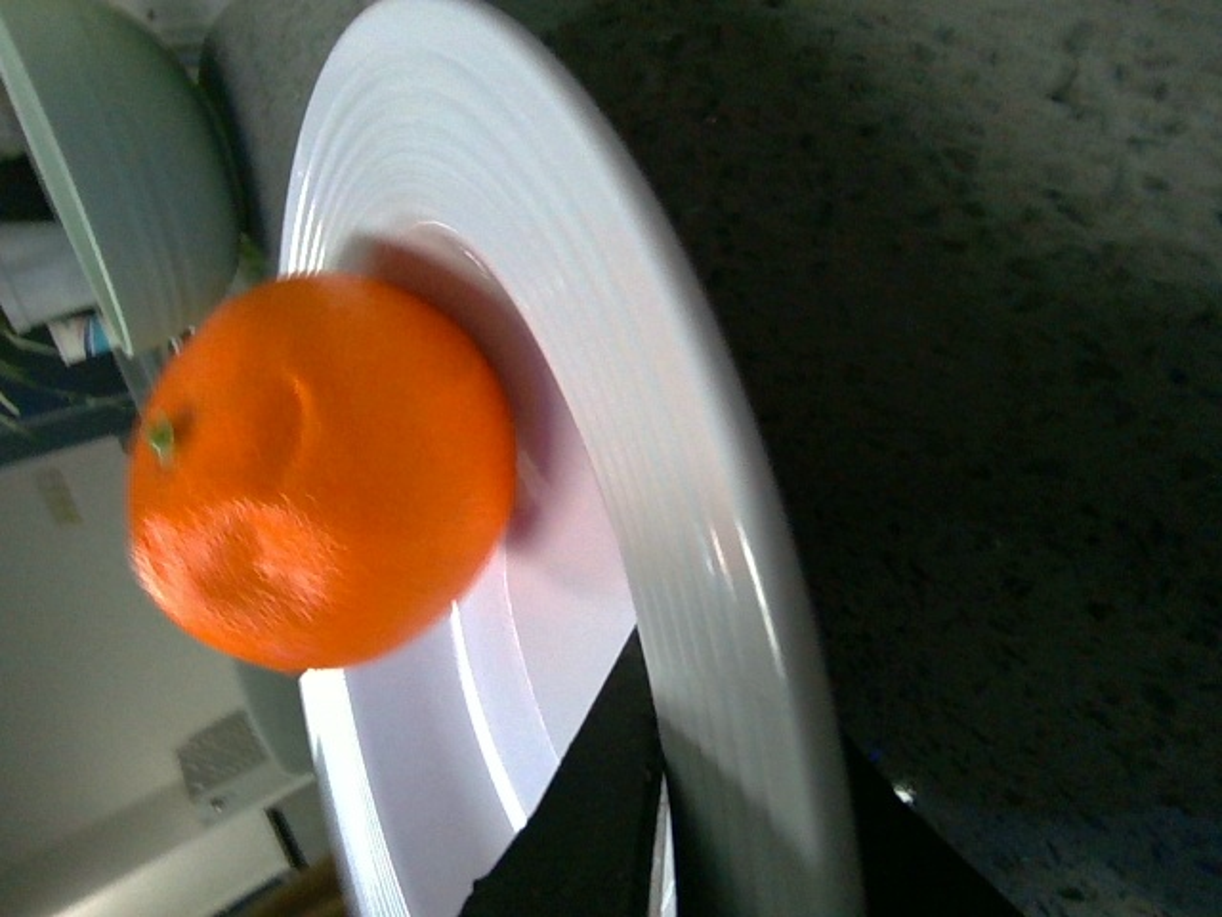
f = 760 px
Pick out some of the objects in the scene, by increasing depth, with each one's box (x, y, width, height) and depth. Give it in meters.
1. orange fruit: [128, 275, 388, 396]; 0.119 m
2. light green bowl: [0, 0, 241, 355]; 0.256 m

